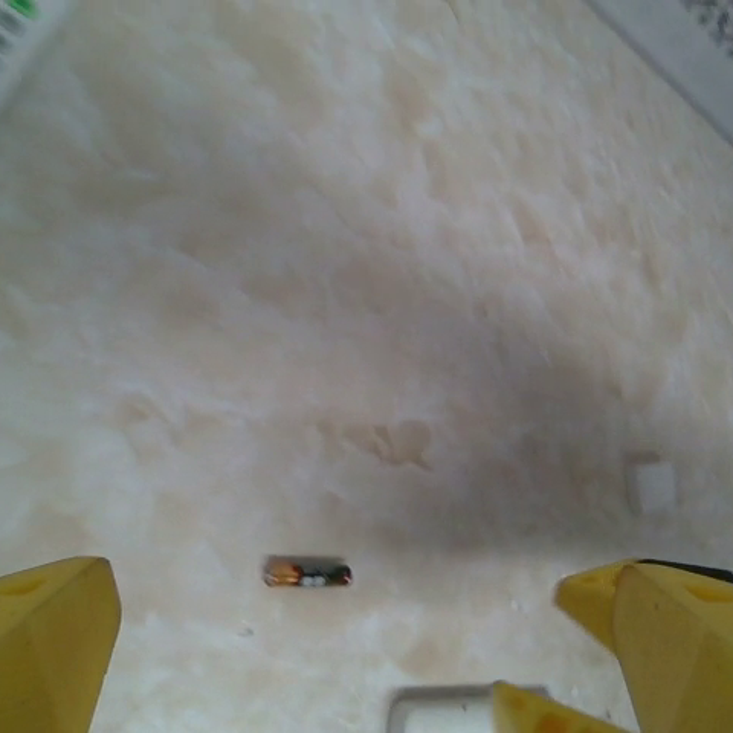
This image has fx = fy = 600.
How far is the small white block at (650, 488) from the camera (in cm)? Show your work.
Real size ≈ 3.8 cm
Edges: (649, 463), (652, 512)
Apparent size = √((652 - 649)² + (512 - 463)²) = 49 px
Distance = focal length × real size / apparent size = 600 × 3.8 / 49 = 46.5 cm
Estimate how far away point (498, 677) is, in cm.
35.3
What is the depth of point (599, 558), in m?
0.425
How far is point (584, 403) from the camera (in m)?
0.441
